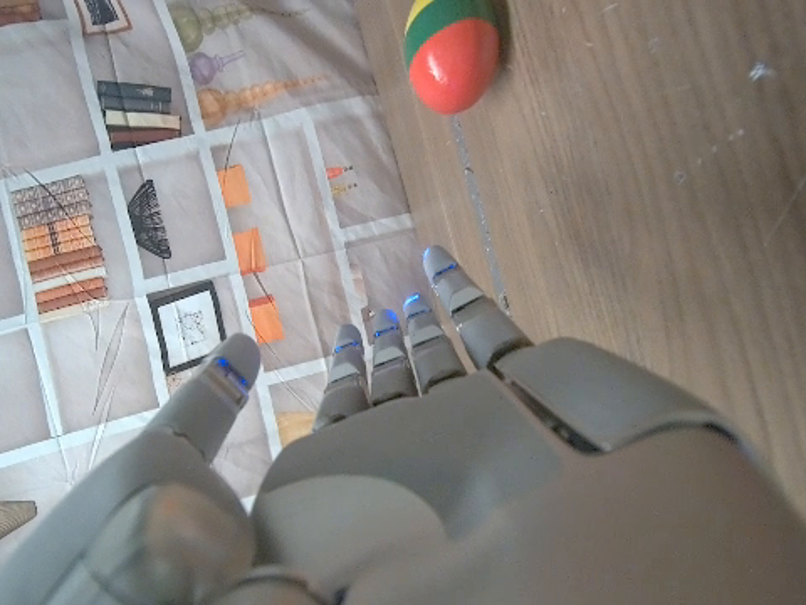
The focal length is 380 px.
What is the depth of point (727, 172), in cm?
12.4
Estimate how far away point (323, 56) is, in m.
0.57
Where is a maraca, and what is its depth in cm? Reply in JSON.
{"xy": [452, 47], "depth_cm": 20.9}
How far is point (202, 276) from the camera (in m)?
0.55
